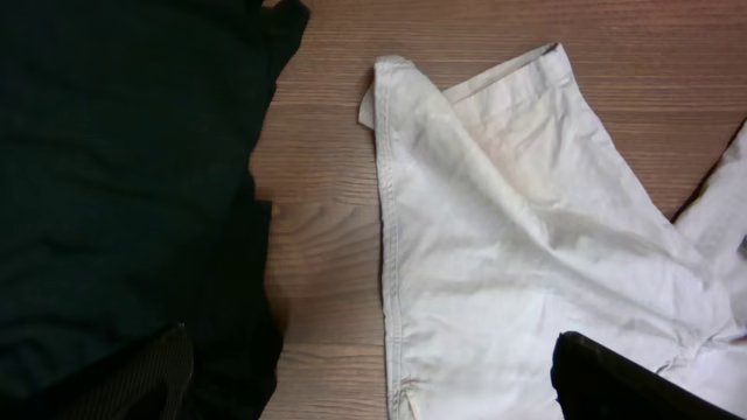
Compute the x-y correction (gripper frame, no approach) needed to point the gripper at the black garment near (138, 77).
19.1 cm to the left, 3.6 cm up
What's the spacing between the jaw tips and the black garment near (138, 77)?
Roughly 31.6 cm
